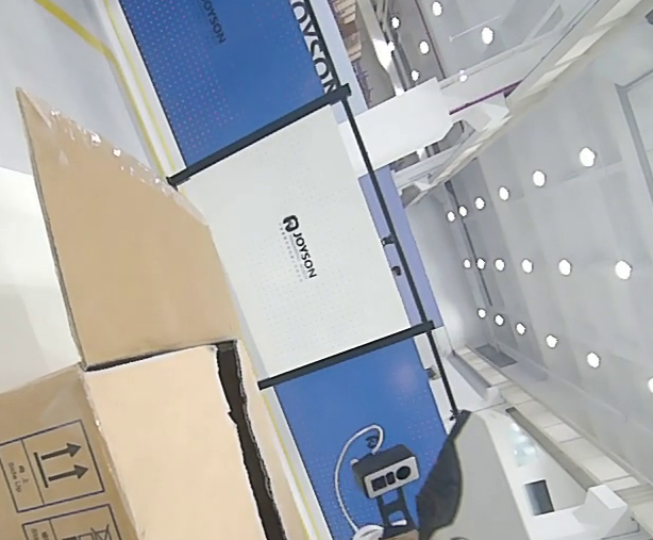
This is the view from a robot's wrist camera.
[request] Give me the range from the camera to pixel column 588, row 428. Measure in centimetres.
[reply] approximately 666.4 centimetres
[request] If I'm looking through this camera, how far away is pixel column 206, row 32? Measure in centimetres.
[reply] approximately 315.2 centimetres
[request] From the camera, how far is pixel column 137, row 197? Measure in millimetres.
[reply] approximately 295 millimetres
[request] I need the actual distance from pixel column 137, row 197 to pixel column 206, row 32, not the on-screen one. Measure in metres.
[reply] approximately 3.192 metres
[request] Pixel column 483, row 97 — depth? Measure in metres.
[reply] approximately 5.932 metres
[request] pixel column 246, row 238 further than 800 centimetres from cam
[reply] no
